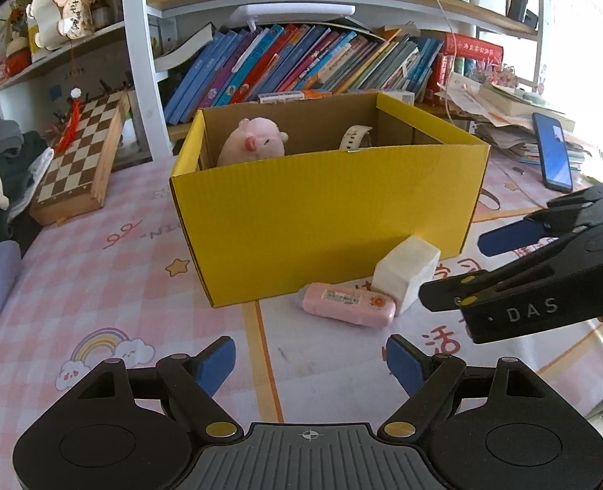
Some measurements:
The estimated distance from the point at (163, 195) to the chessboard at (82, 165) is 16.4 centimetres.
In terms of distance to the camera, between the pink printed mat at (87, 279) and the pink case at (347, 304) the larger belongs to the pink printed mat.
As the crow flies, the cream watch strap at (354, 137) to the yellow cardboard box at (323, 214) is 15.1 centimetres.
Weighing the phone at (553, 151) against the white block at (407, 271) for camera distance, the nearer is the white block.
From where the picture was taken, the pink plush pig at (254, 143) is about 29.3 centimetres away.
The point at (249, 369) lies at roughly 19.6 centimetres from the camera.
